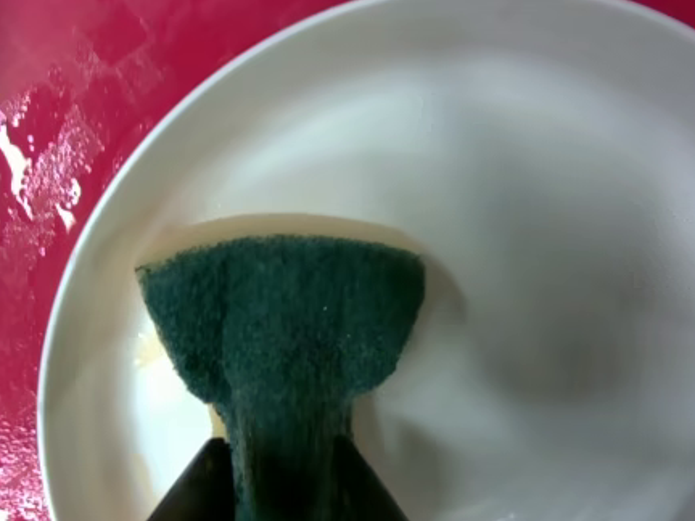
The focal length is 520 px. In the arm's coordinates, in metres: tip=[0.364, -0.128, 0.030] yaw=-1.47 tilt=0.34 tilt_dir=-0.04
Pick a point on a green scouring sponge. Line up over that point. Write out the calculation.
Green scouring sponge: at (283, 295)
Where the gripper would land: (277, 466)
Gap right in the picture ~ 0.001 m
Gap up in the picture ~ 0.031 m
Picture right, in the arm's axes = (cos(yaw), sin(yaw)) = (cos(-1.47), sin(-1.47)) = (0.101, -0.995)
Picture up, in the arm's axes = (-sin(yaw), cos(yaw)) = (0.995, 0.101)
Move = gap right * picture right + gap up * picture up = 0.001 * (0.101, -0.995) + 0.031 * (0.995, 0.101) = (0.031, 0.002) m
Target = tip + move = (0.364, -0.128) + (0.031, 0.002) = (0.395, -0.126) m
Length of the move = sqrt(0.031**2 + 0.002**2) = 0.031 m
Lined up before the move (within 0.02 m)? 0.031 >= 0.02, so no
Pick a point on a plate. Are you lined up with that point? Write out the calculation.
Plate: at (526, 124)
Where the gripper would land: (277, 466)
Gap right in the picture ~ 0.057 m
Gap up in the picture ~ 0.067 m
Picture right, in the arm's axes = (cos(yaw), sin(yaw)) = (cos(-1.47), sin(-1.47)) = (0.101, -0.995)
Picture up, in the arm's axes = (-sin(yaw), cos(yaw)) = (0.995, 0.101)
Move = gap right * picture right + gap up * picture up = 0.057 * (0.101, -0.995) + 0.067 * (0.995, 0.101) = (0.072, -0.050) m
Target = tip + move = (0.364, -0.128) + (0.072, -0.050) = (0.436, -0.178) m
Length of the move = sqrt(0.072**2 + (-0.050)**2) = 0.088 m
Lined up (within 0.02 m)? 0.088 >= 0.02, so no
